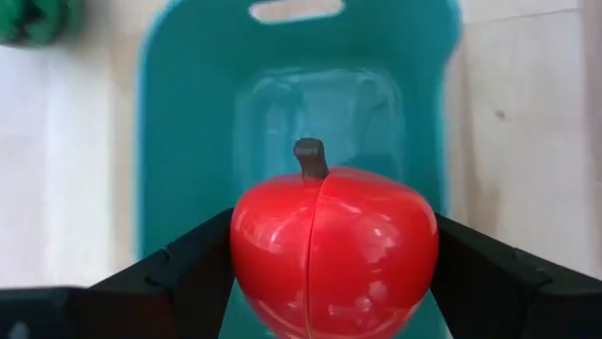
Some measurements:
Question: camera to the red apple at pixel (335, 250) distance pls
Round it. Don't use digits.
Answer: Seven centimetres.

Question: Can you tell how far the stem at pixel (311, 159) is from the camera? Round it. Don't use digits.
Answer: Eight centimetres.

Question: I'm trying to figure out if point (39, 42) or point (387, 36) is closer to the camera. Which?
Answer: Point (387, 36).

